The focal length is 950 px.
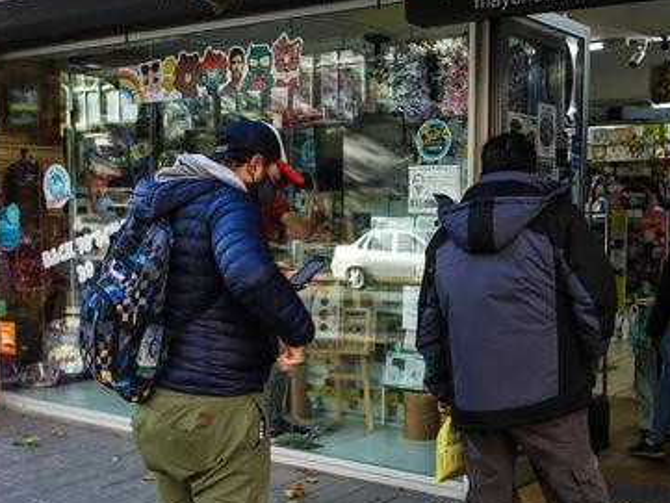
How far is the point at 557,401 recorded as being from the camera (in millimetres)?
3487

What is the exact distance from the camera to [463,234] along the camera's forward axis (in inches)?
140

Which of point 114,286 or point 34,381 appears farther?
point 34,381

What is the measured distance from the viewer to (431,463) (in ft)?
18.1

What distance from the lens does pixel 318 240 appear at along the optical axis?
611 cm

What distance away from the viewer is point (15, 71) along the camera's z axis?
7.53 metres

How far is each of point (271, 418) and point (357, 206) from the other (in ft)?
4.91

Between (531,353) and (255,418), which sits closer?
(255,418)

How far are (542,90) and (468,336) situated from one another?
2.43m

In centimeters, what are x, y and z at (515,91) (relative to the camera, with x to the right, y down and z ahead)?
(99, -88, 528)

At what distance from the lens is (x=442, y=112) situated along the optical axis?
541cm

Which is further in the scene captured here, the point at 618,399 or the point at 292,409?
the point at 618,399

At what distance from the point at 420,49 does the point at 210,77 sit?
1.62m

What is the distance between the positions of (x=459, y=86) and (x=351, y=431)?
88.8 inches

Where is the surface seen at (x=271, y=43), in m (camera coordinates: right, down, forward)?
(-0.40, -1.32, 6.07)

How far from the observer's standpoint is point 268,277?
2.78 metres

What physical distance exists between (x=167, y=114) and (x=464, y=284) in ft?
12.2

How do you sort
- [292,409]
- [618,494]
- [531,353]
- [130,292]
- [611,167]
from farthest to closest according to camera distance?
[611,167] → [292,409] → [618,494] → [531,353] → [130,292]

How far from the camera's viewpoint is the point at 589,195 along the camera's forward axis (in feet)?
27.4

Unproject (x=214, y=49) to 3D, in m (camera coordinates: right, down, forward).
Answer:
(-0.80, -1.34, 6.35)

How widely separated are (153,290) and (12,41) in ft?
16.2

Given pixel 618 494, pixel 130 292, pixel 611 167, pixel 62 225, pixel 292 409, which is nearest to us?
pixel 130 292

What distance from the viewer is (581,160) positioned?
6.11 meters
